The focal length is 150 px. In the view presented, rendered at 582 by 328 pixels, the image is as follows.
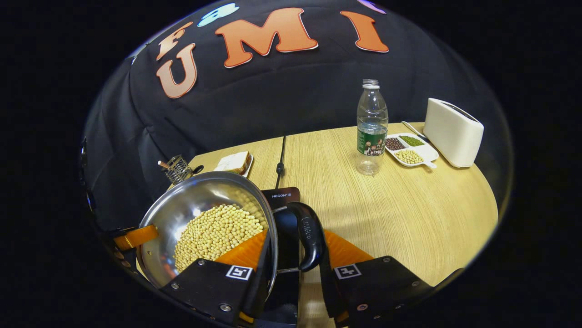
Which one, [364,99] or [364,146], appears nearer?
[364,99]

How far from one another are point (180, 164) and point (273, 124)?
0.413 m

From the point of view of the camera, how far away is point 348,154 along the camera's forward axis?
38.5cm

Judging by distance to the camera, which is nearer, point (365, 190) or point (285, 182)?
point (365, 190)

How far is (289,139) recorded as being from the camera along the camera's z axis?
0.537m

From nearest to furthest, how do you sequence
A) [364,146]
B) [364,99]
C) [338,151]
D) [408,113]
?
[364,99] < [364,146] < [338,151] < [408,113]

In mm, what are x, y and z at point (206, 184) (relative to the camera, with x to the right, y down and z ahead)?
(-145, 32, 217)

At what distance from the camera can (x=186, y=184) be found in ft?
0.700

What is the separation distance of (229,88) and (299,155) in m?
0.401

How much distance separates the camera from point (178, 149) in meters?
0.576

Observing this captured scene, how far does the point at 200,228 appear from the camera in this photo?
0.615 feet

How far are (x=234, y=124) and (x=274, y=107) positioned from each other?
0.185 metres

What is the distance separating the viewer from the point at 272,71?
42.3 centimetres

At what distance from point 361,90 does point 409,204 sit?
507 millimetres

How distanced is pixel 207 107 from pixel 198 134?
0.167 metres

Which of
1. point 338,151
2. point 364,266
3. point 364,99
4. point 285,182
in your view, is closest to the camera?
point 364,266

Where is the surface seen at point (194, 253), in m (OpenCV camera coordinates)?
(-0.148, 0.149, 0.145)

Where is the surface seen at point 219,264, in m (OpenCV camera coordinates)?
(-0.046, 0.070, 0.064)

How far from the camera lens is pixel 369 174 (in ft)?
0.985

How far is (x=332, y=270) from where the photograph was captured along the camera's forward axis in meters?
0.066

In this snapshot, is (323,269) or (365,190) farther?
(365,190)

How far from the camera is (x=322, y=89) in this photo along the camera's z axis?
0.483m

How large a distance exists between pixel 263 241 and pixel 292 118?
54.7 cm
